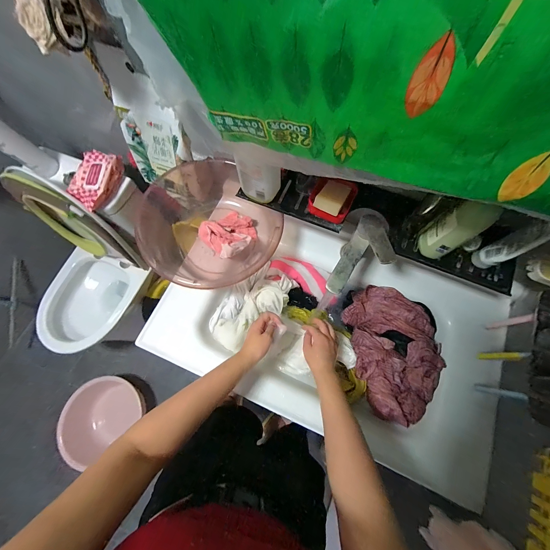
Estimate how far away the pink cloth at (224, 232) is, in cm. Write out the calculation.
Opposite edges: (200, 240), (253, 221)
True span ≈ 15.1 cm
Span in the image = √((253 - 200)² + (240 - 221)²) = 56 px
Focal length ≈ 240 px
Depth = focal length · true span / span in the image = 240 · 15.1 / 56 = 64.7 cm
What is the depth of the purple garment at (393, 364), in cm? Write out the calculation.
Opposite edges: (370, 285), (409, 427)
True span ≈ 36.1 cm
Span in the image = √((409 - 370)² + (427 - 285)²) = 147 px
Depth = focal length · true span / span in the image = 240 · 36.1 / 147 = 58.9 cm
